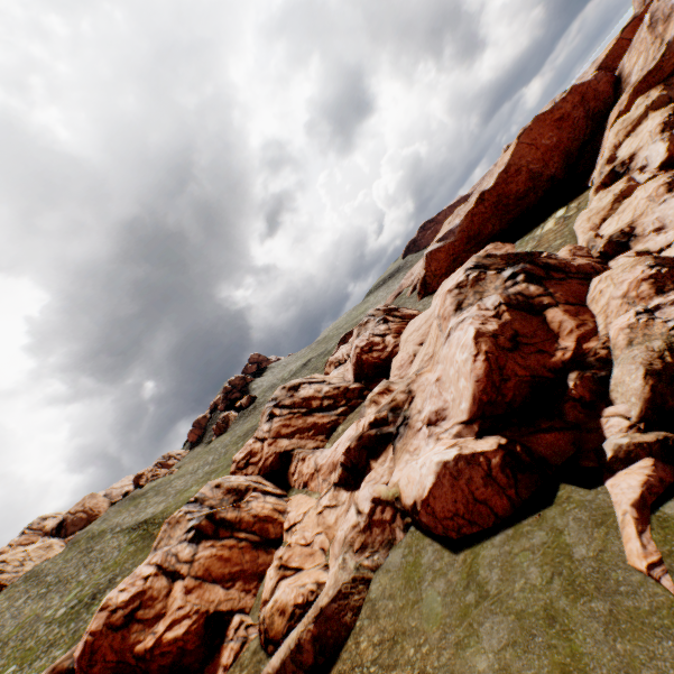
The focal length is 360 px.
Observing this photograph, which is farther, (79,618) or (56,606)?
(56,606)

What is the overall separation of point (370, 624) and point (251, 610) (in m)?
10.4

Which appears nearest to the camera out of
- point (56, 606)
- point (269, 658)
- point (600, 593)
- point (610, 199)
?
point (600, 593)

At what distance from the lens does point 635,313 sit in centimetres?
1461

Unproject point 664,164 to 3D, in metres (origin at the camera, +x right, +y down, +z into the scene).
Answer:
(25.75, -13.57, 27.67)

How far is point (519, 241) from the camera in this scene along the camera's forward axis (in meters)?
44.2

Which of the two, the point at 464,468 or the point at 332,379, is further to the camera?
the point at 332,379

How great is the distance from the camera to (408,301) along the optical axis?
209 ft

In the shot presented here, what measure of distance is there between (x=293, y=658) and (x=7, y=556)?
79.8 m

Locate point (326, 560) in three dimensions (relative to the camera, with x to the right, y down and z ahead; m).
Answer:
(-0.54, 12.61, 20.24)

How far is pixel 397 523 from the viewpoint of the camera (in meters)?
17.8

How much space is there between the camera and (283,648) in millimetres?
15862

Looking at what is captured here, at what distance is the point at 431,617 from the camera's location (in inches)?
510

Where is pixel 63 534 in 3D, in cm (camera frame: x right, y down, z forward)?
(-5272, 3811, 7032)

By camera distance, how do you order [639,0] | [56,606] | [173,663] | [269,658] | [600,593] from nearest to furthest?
[600,593]
[269,658]
[173,663]
[56,606]
[639,0]

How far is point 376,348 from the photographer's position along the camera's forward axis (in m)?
42.3

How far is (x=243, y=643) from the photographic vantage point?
760 inches

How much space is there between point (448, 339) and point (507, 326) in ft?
14.7

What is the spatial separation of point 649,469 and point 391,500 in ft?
37.1

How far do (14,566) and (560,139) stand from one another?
110980 millimetres

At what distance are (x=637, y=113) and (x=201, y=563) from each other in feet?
170

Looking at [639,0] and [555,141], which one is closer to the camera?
[555,141]

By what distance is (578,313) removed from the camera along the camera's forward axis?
56.8 feet
